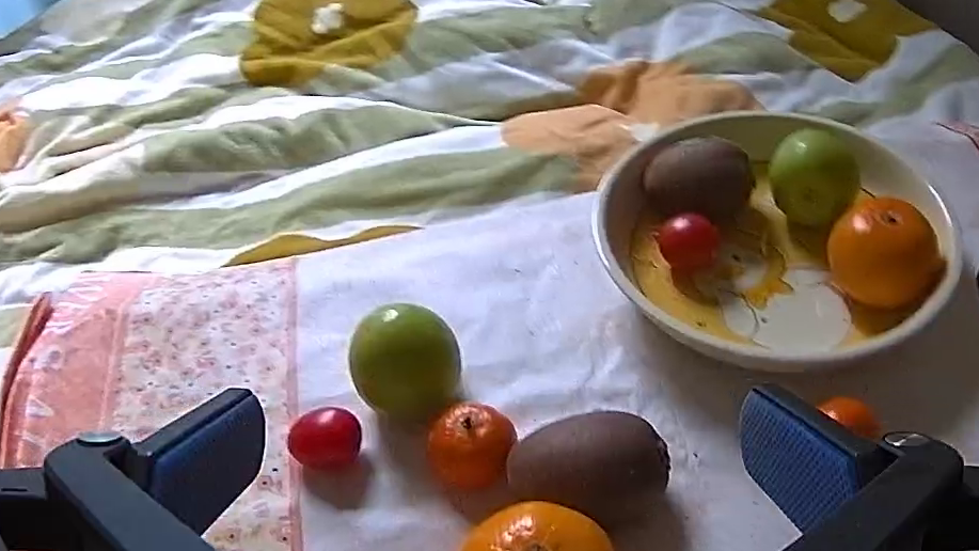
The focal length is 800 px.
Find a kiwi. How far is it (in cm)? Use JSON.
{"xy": [588, 456], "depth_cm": 30.5}
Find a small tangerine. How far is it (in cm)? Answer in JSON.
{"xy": [470, 441], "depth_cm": 32.5}
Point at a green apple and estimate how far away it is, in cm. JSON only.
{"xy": [404, 358], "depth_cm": 34.9}
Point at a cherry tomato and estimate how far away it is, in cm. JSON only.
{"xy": [322, 436], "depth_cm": 34.4}
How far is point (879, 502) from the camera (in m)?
0.082
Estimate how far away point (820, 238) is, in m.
0.423
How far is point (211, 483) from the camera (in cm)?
12.1
